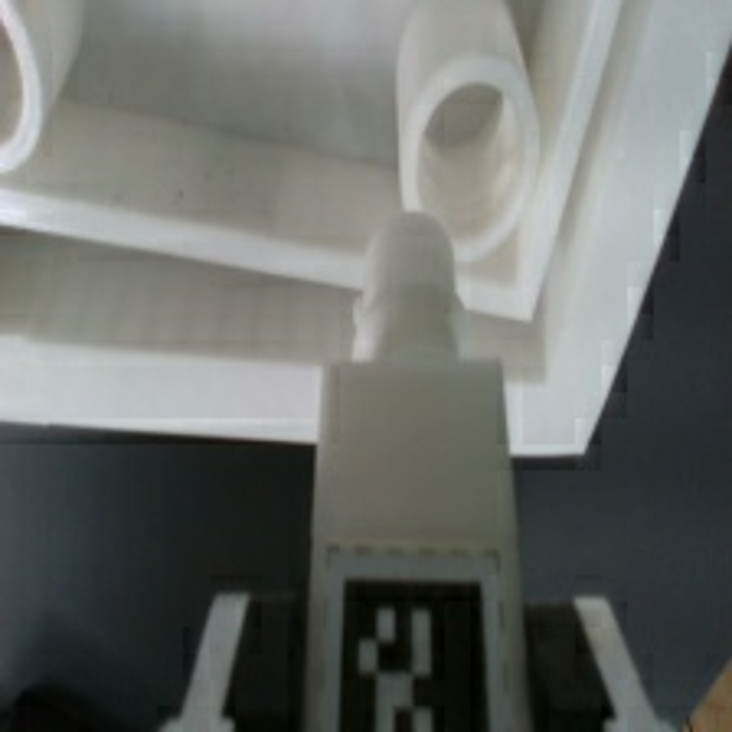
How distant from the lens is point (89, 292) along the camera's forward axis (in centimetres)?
15.6

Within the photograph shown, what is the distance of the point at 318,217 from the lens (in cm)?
14.0

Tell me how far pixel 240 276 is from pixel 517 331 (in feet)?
0.29

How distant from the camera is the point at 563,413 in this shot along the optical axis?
16.5 centimetres

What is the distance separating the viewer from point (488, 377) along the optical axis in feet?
0.26

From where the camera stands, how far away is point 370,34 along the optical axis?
0.14 meters

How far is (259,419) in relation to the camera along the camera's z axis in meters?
0.16

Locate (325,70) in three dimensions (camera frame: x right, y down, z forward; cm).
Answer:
(-1.3, -4.5, 14.1)

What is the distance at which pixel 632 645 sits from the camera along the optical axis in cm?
28.2

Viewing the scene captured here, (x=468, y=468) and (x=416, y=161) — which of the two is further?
(x=416, y=161)

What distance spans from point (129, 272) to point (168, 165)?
33mm

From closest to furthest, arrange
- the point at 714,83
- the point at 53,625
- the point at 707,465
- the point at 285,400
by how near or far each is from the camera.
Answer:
1. the point at 714,83
2. the point at 285,400
3. the point at 707,465
4. the point at 53,625

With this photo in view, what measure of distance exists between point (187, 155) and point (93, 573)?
160mm

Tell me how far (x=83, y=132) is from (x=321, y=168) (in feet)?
0.21

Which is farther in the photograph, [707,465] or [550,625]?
[707,465]

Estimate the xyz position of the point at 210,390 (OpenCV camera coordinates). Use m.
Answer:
(-0.048, 0.005, 0.156)

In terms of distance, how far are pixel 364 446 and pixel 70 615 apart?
24.7cm

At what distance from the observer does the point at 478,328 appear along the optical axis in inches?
6.36

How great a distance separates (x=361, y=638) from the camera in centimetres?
7.2

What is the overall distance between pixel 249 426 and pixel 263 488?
6.3cm

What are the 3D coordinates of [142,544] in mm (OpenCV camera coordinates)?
(-105, 47, 237)

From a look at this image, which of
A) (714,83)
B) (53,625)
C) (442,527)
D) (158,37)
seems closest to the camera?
(442,527)

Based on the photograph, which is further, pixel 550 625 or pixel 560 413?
pixel 560 413
